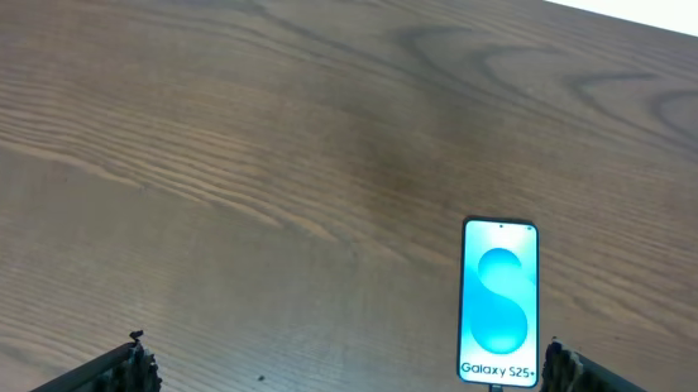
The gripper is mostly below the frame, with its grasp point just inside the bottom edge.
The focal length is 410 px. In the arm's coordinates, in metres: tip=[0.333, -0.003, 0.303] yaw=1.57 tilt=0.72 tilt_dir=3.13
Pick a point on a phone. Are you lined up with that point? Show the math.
Phone: pixel (497, 328)
Where the gripper would land, going straight down: (346, 346)
Gap right in the picture: about 0.145 m
Gap up in the picture: about 0.018 m
Picture right, in the arm's axes = (cos(yaw), sin(yaw)) = (cos(1.57), sin(1.57)) = (0.001, 1.000)
Picture up, in the arm's axes = (-sin(yaw), cos(yaw)) = (-1.000, 0.001)
Move = gap right * picture right + gap up * picture up = 0.145 * (0.001, 1.000) + 0.018 * (-1.000, 0.001) = (-0.018, 0.145) m
Goal = tip + move = (0.333, -0.003) + (-0.018, 0.145) = (0.315, 0.142) m
Length of the move = sqrt((-0.018)^2 + 0.145^2) = 0.146 m
Lined up (within 0.02 m)? 0.146 >= 0.02, so no
